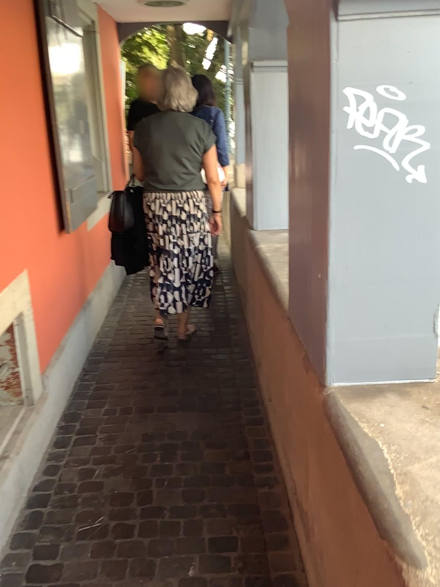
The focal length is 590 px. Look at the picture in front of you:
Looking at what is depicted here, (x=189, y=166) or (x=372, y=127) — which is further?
(x=189, y=166)

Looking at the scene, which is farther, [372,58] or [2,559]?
[2,559]

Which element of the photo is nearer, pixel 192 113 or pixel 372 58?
pixel 372 58

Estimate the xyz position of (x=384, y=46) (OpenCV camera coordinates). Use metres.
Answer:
(0.36, -0.55, 1.31)

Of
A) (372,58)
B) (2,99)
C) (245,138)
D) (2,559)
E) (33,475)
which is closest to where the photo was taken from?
(372,58)

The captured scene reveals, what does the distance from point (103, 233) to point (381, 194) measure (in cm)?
319

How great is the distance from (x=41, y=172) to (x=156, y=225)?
84 cm

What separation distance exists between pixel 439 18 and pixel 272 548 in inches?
64.9

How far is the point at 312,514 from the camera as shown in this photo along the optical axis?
173 cm

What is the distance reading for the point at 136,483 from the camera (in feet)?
7.72

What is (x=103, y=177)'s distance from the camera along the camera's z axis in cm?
476

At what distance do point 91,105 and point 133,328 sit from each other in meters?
1.83

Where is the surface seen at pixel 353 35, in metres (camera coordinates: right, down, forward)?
(0.30, -0.57, 1.32)

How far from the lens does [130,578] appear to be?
1881 mm

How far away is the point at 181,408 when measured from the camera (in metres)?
2.95

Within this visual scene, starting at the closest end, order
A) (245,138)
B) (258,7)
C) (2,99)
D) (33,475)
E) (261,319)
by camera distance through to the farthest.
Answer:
1. (2,99)
2. (33,475)
3. (261,319)
4. (258,7)
5. (245,138)

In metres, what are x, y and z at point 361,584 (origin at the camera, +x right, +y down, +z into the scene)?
(0.28, 0.57, 1.16)

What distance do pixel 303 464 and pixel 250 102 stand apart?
2.31 m

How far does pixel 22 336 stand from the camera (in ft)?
7.82

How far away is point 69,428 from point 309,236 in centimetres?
170

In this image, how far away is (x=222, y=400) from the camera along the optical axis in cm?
303

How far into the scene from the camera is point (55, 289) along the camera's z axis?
9.77 feet

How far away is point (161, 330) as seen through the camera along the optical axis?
3.76m
